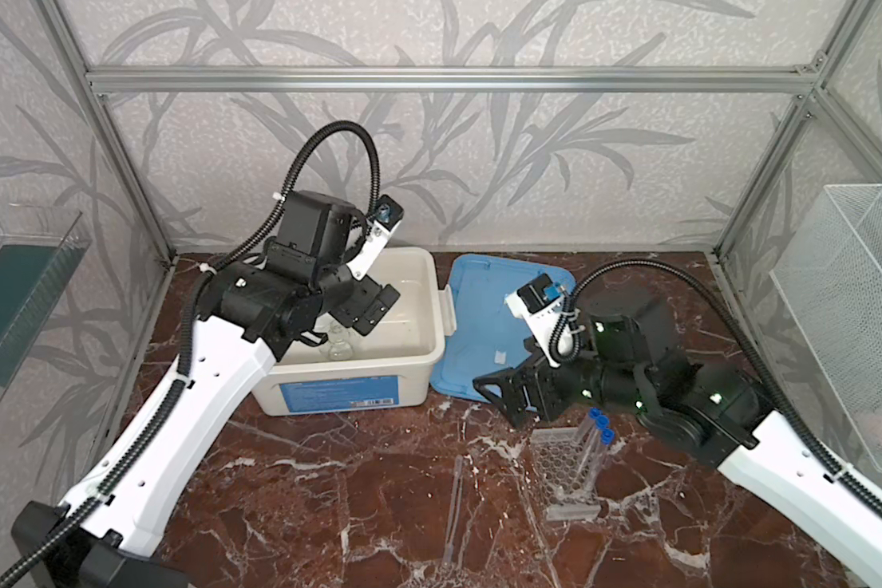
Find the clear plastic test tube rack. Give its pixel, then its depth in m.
(571, 486), 0.894 m
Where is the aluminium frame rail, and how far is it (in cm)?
(100, 80), 95.5 cm
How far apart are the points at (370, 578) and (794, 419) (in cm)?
59.1
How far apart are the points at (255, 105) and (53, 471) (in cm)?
67.7
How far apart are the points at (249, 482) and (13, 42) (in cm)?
72.1
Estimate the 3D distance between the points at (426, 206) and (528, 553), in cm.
67.8
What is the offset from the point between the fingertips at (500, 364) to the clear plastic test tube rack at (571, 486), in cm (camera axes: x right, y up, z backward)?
13.3, -20.5, -18.1
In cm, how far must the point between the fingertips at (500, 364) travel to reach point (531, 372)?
10.7
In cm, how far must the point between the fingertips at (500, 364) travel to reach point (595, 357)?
14.2
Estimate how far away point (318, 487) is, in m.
0.915
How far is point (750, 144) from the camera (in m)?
1.096
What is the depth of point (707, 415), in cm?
48.0
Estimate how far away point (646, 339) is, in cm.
51.1
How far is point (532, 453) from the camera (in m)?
0.945
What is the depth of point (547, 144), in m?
1.096
